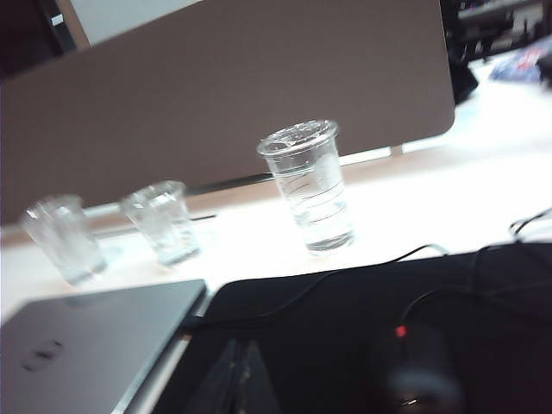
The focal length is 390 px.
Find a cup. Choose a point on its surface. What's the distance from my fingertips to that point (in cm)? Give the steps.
Where the fingertips would meet: at (244, 358), depth ~ 9.6 cm
Cup: at (299, 153), depth ~ 41.5 cm
Forward = object depth - fingertip depth = 41.5 - 9.6 = 31.9 cm
Right of the fingertips ~ 2.9 cm
Down from the fingertips ~ -9.3 cm
Straight-line distance = sqrt(forward**2 + right**2 + down**2) = sqrt(31.9**2 + 2.9**2 + (-9.3)**2) = 33.4 cm
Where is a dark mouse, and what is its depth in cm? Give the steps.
Location: (415, 381)
Opposite edges: (369, 369), (452, 369)
Size in the image = 452 - 369 = 83 px
Real size ~ 5.4 cm
Distance = focal length * real size / size in the image = 390 * 5.4 / 83 = 25.4 cm
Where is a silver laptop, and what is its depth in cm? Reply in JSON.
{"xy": [79, 354], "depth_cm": 42.3}
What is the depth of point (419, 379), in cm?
24.6
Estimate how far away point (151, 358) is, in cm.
37.6
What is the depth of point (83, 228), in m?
0.64
